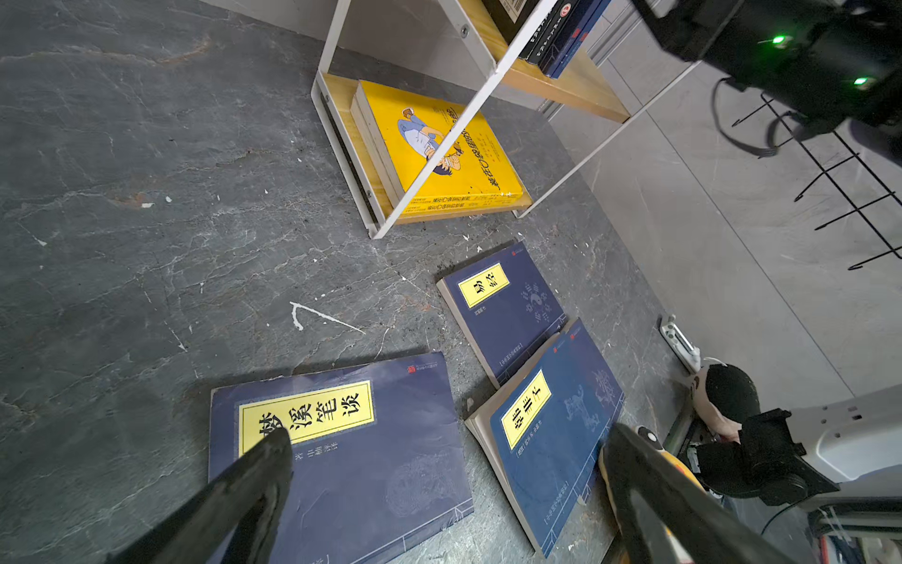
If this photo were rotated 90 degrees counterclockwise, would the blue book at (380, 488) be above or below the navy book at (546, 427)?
Below

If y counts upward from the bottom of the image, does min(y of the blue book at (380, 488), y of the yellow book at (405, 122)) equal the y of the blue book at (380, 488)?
Yes

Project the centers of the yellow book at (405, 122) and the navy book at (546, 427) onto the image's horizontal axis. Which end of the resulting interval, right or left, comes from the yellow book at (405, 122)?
Left

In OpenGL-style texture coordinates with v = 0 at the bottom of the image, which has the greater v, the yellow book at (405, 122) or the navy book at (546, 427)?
The yellow book

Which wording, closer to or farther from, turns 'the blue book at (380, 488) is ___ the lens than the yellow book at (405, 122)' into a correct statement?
Closer to

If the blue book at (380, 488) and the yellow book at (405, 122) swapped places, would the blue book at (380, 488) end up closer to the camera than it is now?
No

